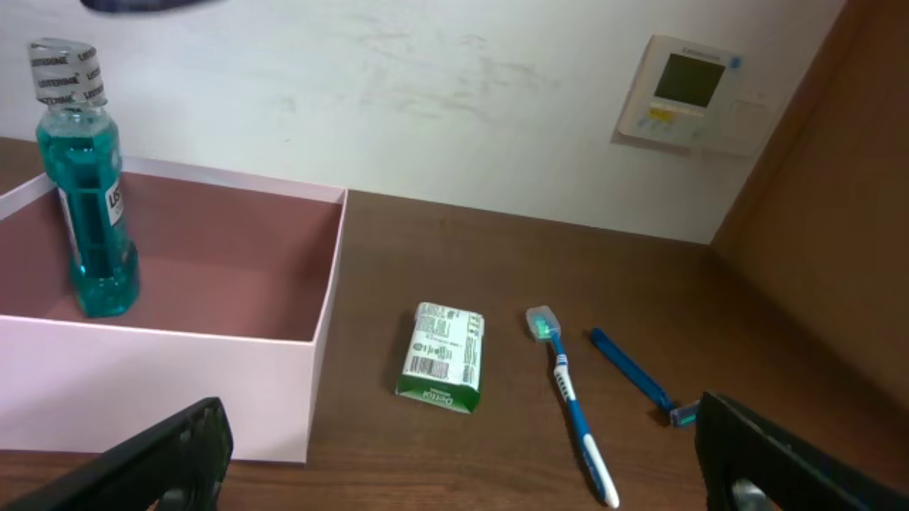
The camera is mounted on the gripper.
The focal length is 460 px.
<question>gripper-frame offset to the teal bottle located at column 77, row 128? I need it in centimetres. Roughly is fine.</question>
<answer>22 centimetres to the left, 3 centimetres up and 20 centimetres forward</answer>
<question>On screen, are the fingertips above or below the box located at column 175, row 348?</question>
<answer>below</answer>
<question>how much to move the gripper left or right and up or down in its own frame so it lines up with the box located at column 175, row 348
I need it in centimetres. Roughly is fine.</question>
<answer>13 centimetres to the left and 5 centimetres down</answer>
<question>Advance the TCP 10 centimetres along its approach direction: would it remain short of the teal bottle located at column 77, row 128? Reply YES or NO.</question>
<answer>YES</answer>
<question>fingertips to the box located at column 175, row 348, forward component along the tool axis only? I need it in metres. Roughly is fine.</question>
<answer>0.10 metres</answer>
